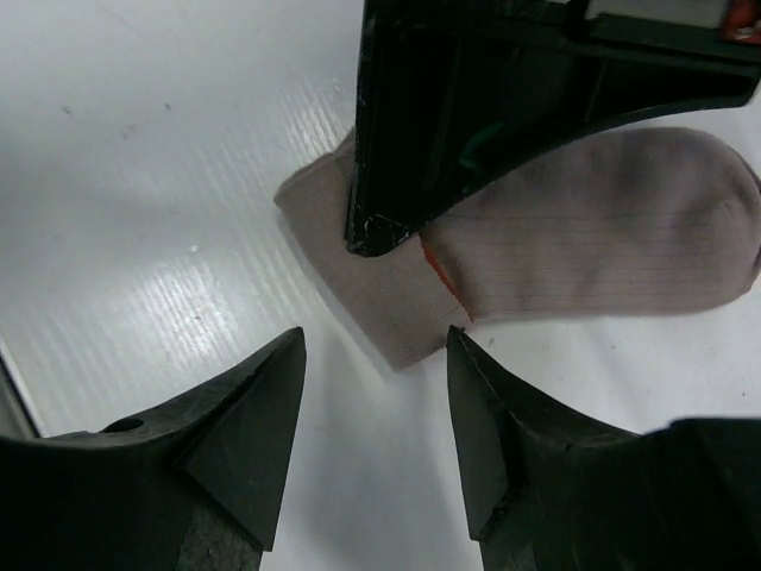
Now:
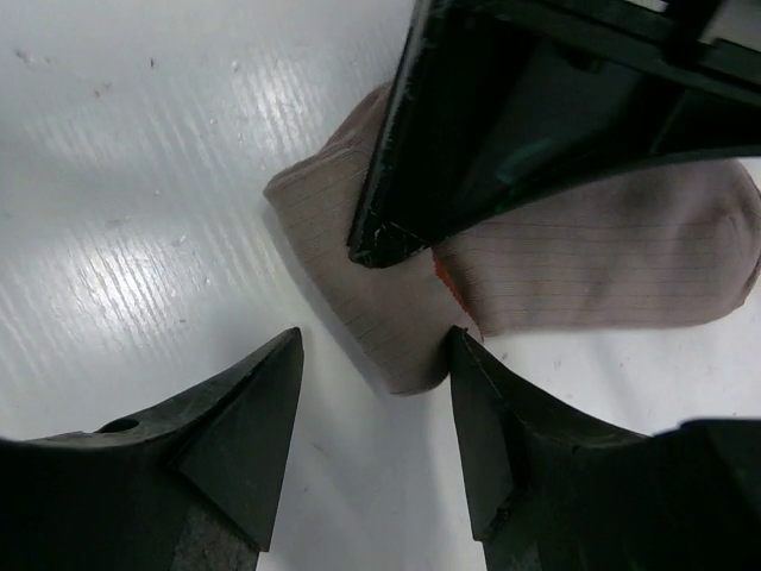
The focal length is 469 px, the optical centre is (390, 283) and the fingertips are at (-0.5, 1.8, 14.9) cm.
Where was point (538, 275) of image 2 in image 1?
[529, 264]
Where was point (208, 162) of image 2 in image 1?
[215, 182]
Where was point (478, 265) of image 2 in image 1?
[468, 254]
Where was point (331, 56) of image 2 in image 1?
[314, 84]
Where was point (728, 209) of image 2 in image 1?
[723, 197]
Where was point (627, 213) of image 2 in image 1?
[616, 204]
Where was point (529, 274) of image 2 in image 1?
[520, 263]
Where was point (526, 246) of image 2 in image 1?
[516, 238]
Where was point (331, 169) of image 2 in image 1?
[322, 173]
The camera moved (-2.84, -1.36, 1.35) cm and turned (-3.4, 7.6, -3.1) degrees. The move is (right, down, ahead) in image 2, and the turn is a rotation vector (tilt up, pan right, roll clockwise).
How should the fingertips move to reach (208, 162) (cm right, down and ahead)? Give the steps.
Same point in image 1: (215, 182)
Lens distortion: small
Without the rotation = (215, 182) rotated by (3.4, -7.6, 3.1) degrees = (144, 133)
Parallax in x = 144 − 208 = -64 px
Pixels from centre = 144 − 390 = -246 px
Depth = (focal length × move right − pixels from centre × move ahead) / parallax = (469 × (-2.84) − (-246) × 1.35) / (-64) = (-1331.96 − (-332.1)) / (-64) = -999.86 / (-64) = 15.6 cm
Right of the camera = (x − centre x) × depth / focal length = (208 − 390) × 15.6 / 469 = -6.1 cm
Down from the camera = (y − centre y) × depth / focal length = (162 − 283) × 15.6 / 469 = -4.0 cm
Offset = (right, down, depth) − fingertips = (-6.1, -4.0, 15.6) − (-0.5, 1.8, 14.9) = (-5.6, -5.8, 0.7) cm
Between the fingers? no
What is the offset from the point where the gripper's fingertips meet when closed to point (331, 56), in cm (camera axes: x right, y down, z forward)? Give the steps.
Same point in image 1: (314, 84)
Lens distortion: small
Without the rotation = (314, 84) rotated by (3.4, -7.6, 3.1) degrees = (258, 38)
Parallax in x = 258 − 331 = -73 px
Pixels from centre = 258 − 390 = -132 px
Depth = (focal length × move right − pixels from centre × move ahead) / parallax = (469 × (-2.84) − (-132) × 1.35) / (-73) = (-1331.96 − (-178.2)) / (-73) = -1153.76 / (-73) = 15.8 cm
Right of the camera = (x − centre x) × depth / focal length = (331 − 390) × 15.8 / 469 = -2.0 cm
Down from the camera = (y − centre y) × depth / focal length = (56 − 283) × 15.8 / 469 = -7.6 cm
Offset = (right, down, depth) − fingertips = (-2.0, -7.6, 15.8) − (-0.5, 1.8, 14.9) = (-1.5, -9.4, 0.9) cm
Between the fingers? no
